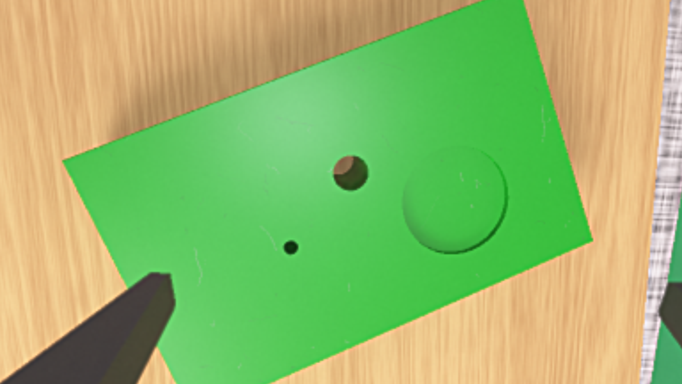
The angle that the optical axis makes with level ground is 77 degrees.
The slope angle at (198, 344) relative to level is 0 degrees.
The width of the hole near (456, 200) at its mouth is 2.0 inches.
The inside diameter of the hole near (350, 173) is 0.6 inches.
